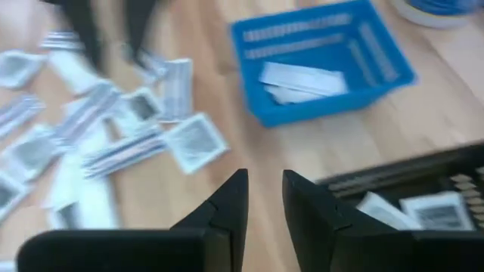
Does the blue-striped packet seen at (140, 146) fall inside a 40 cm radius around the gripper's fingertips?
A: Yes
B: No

A

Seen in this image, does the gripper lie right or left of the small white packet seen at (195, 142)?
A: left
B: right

B

